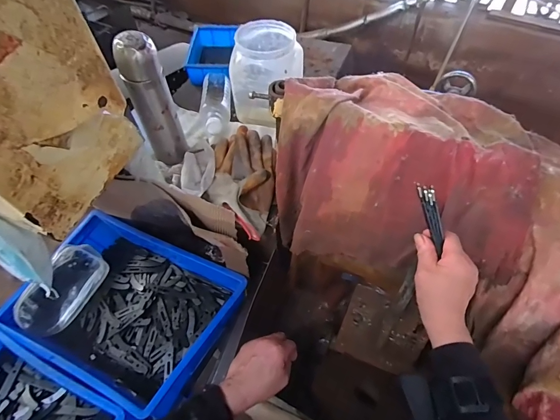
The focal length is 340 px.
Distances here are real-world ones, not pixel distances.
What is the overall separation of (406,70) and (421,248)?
2.054 m

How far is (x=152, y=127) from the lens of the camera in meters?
0.613

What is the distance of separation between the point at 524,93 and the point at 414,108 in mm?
2068

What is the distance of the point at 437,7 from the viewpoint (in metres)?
1.967

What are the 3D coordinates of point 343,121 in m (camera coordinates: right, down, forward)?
(0.091, -0.125, 0.480)

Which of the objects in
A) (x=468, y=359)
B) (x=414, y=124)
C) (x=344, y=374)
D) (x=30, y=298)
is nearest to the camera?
(x=468, y=359)

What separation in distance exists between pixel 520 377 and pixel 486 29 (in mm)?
2107

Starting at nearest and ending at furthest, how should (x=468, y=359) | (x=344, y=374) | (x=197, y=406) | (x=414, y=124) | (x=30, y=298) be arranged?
(x=468, y=359), (x=197, y=406), (x=414, y=124), (x=344, y=374), (x=30, y=298)

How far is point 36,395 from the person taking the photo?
0.682m

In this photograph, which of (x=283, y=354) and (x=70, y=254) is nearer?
(x=283, y=354)

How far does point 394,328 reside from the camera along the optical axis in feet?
1.947

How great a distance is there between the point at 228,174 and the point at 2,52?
0.356 meters

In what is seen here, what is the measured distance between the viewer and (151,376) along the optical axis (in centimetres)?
67.5

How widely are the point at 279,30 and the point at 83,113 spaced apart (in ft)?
1.462

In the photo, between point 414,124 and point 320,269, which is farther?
point 320,269

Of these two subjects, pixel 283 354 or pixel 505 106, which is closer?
pixel 283 354

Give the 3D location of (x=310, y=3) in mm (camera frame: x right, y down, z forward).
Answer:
(208, -1333, 2252)

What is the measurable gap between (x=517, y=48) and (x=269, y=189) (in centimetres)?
211.4

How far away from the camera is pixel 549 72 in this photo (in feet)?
6.329

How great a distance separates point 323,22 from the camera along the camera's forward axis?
230.4 cm

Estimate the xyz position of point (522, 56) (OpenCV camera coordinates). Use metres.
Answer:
(1.414, -0.888, 1.942)

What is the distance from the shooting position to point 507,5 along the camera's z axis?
1.831 m

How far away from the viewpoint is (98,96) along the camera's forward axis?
443 millimetres
